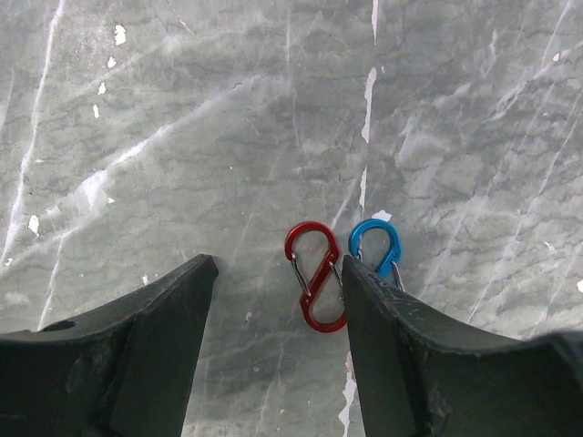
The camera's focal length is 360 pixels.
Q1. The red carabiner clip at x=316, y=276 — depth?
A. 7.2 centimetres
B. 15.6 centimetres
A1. B.

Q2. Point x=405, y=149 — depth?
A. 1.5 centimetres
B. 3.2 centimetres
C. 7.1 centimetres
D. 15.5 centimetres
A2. D.

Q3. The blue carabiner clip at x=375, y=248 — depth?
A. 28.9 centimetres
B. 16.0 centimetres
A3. B.

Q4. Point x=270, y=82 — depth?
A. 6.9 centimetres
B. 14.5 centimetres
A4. B.

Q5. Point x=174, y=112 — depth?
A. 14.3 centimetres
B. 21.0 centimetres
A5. A.

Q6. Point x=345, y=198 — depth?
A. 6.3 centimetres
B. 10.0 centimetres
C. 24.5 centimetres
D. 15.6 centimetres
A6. D.

